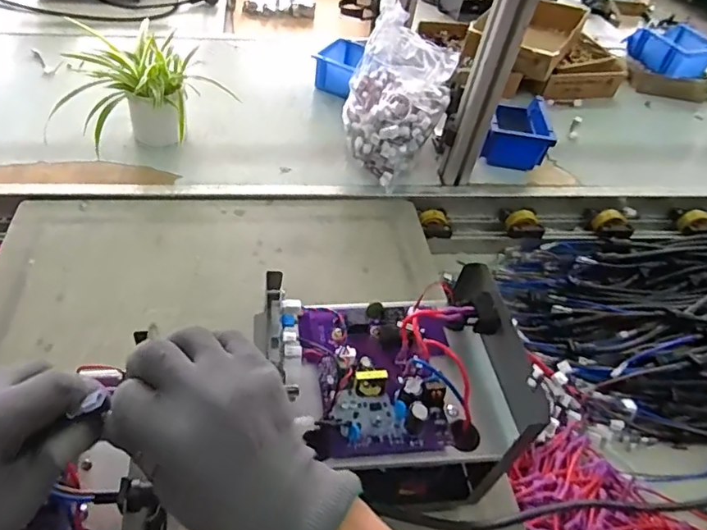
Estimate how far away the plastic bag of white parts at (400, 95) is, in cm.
82.9
